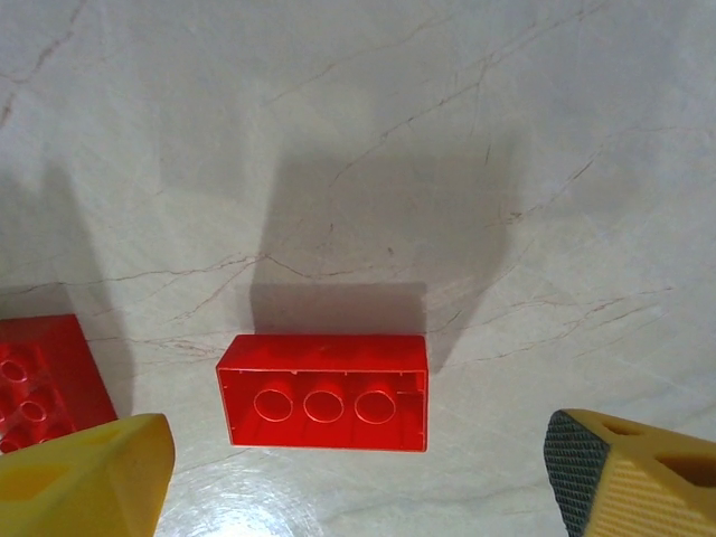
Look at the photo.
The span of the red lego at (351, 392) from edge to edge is four centimetres.
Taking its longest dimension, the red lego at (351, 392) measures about six centimetres.
